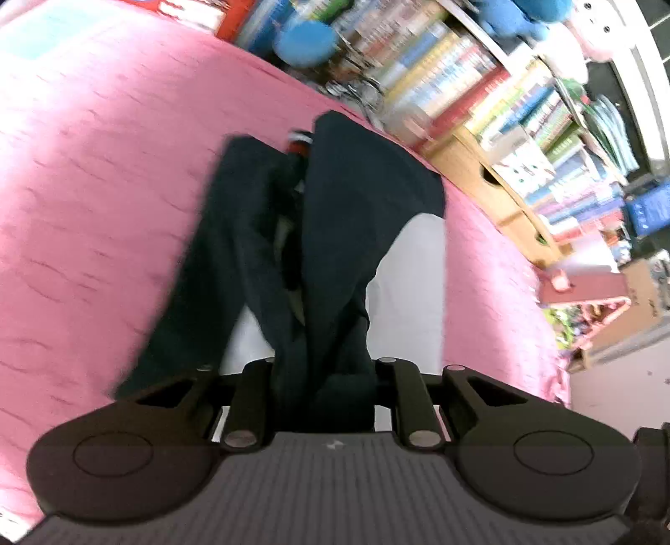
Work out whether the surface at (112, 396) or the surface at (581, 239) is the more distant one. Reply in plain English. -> That's the surface at (581, 239).
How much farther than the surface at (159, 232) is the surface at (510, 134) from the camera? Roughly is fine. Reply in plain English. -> 252 millimetres behind.
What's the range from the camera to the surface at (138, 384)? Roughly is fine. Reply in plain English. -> Close to 162 millimetres.
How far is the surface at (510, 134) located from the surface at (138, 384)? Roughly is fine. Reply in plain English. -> That's roughly 626 millimetres.
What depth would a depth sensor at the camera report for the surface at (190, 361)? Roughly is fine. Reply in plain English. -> 185 millimetres from the camera.
